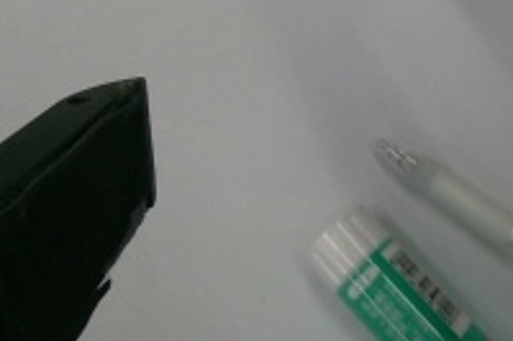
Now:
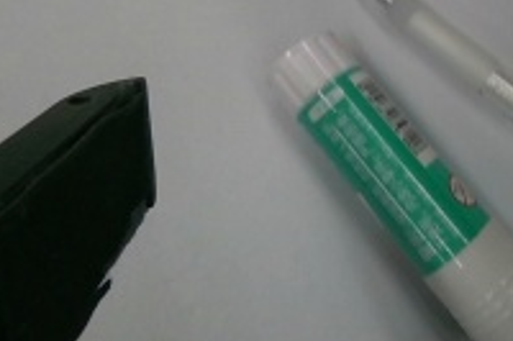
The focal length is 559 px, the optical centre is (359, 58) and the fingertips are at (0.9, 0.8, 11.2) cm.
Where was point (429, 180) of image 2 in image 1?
out of view
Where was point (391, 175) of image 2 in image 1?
out of view
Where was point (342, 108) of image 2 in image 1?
[378, 285]
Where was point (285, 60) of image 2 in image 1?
[323, 241]
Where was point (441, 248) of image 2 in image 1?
out of view
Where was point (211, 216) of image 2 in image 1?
out of view
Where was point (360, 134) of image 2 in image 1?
[397, 309]
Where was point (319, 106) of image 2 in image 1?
[357, 284]
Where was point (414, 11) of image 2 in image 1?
[435, 173]
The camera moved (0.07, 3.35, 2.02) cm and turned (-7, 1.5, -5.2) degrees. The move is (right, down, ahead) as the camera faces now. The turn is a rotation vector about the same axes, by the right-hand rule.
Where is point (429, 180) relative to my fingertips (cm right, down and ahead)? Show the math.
Match in image 1: out of view, so can't triangulate
Depth by eye ≈ 14.7 cm
Right of the camera = (x - centre x) * depth / focal length = (429 - 359) * 14.7 / 559 = 1.8 cm
Down from the camera = (y - centre y) * depth / focal length = (180 - 58) * 14.7 / 559 = 3.2 cm
Offset = (right, down, depth) - fingertips = (1.8, 3.2, 14.7) - (0.9, 0.8, 11.2) = (0.9, 2.4, 3.5) cm
Would closing now pinch that exact spot? no
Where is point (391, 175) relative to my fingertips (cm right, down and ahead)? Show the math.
Match in image 1: out of view, so can't triangulate
Depth by eye ≈ 14.8 cm
Right of the camera = (x - centre x) * depth / focal length = (391 - 359) * 14.8 / 559 = 0.8 cm
Down from the camera = (y - centre y) * depth / focal length = (175 - 58) * 14.8 / 559 = 3.1 cm
Offset = (right, down, depth) - fingertips = (0.8, 3.1, 14.8) - (0.9, 0.8, 11.2) = (-0.1, 2.3, 3.6) cm
Would closing now pinch that exact spot? no
